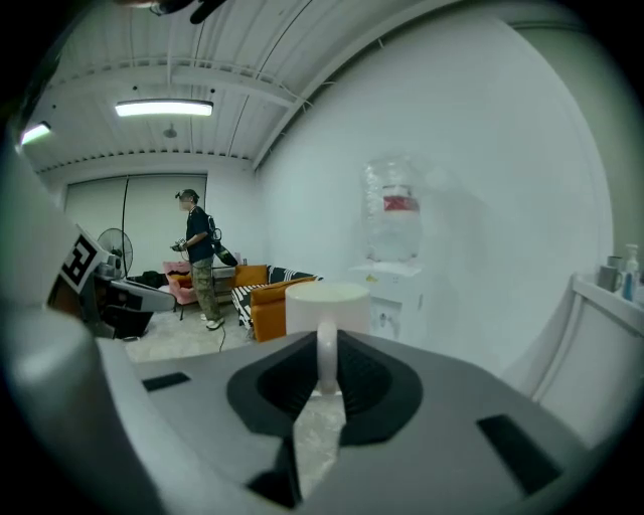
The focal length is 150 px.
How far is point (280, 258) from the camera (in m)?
2.15
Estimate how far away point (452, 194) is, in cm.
57.6
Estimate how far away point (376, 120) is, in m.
0.81
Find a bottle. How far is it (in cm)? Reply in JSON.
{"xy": [392, 216], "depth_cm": 53.9}
